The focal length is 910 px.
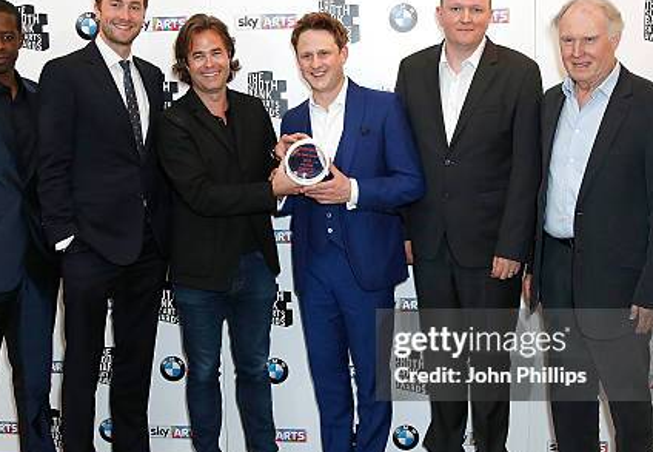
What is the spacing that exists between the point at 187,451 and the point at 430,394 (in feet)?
3.83

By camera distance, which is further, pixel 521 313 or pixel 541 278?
pixel 521 313

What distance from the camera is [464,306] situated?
3131mm

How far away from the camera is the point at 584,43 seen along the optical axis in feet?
8.98

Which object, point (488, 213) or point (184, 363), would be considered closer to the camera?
point (488, 213)

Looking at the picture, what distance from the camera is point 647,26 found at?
3529 millimetres

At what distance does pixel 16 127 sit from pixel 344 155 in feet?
3.65

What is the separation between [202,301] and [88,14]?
136 centimetres

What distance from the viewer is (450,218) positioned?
3.06m

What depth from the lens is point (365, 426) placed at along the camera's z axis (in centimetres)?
325

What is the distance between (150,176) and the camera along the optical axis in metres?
3.10

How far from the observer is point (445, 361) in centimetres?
329

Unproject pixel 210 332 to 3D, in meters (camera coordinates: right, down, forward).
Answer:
(-0.41, 0.38, 3.21)

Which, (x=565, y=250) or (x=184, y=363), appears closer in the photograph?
(x=565, y=250)

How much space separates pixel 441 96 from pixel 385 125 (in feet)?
0.74

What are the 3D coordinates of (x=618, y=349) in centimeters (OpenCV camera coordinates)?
(91, 38, 286)

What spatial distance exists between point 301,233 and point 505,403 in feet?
3.07

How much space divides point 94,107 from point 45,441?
133cm

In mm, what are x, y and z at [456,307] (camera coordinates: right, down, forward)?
(451, 284, 3157)

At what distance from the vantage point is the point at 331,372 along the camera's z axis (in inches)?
128

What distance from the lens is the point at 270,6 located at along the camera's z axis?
11.9ft
